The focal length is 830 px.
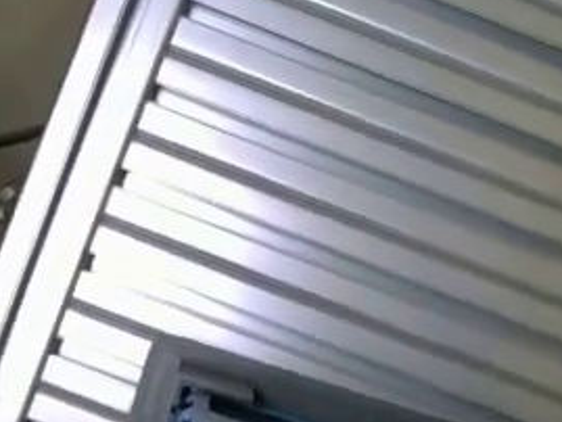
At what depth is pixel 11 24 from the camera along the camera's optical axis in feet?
4.22

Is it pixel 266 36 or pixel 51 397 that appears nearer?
pixel 51 397

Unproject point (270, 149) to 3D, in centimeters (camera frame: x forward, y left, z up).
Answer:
(37.4, 0.5, 2.6)

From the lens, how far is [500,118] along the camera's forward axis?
1.249 ft

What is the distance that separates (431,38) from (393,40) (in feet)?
0.06

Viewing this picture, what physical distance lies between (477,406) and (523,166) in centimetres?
10.9

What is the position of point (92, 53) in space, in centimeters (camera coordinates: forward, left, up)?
(37.4, 8.4, 6.9)

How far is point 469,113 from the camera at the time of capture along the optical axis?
14.97 inches

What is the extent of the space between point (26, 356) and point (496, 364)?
0.21 meters

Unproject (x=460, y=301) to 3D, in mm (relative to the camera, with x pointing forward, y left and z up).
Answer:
(371, -80, -41)

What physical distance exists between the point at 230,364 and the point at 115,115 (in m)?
0.12

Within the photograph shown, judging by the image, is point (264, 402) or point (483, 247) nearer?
point (264, 402)

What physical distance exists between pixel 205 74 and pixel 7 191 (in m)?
0.85

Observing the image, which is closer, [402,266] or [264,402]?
[264,402]

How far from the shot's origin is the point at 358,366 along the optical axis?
1.200 feet

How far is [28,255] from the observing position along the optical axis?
1.191 feet

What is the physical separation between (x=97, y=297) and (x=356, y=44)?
0.528 ft

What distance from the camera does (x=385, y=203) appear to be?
374 millimetres

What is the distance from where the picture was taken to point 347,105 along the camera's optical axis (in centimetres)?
37.8

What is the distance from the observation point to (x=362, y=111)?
37.8 centimetres

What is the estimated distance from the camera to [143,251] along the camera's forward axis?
1.202 ft
